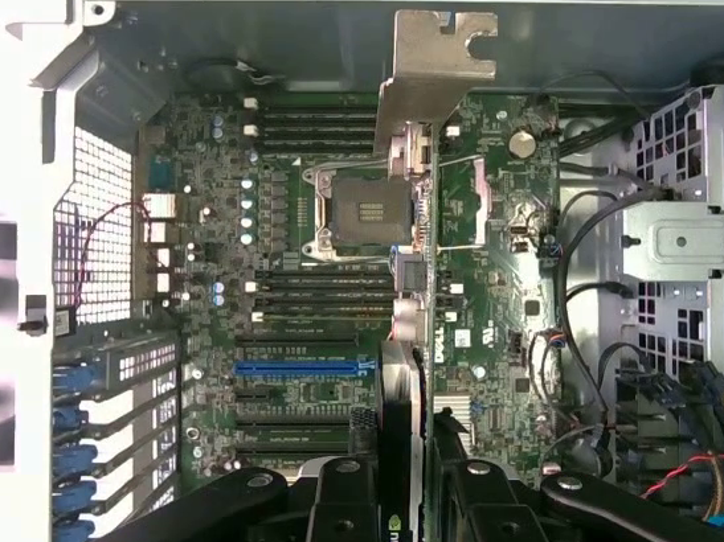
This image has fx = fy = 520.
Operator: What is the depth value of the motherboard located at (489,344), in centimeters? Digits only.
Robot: 38.7
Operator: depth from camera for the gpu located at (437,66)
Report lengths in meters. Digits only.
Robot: 0.113
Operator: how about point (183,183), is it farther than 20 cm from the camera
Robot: yes
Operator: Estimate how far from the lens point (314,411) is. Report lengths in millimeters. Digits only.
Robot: 390
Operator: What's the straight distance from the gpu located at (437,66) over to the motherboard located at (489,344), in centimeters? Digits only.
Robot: 30.2
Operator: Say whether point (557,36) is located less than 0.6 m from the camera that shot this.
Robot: yes
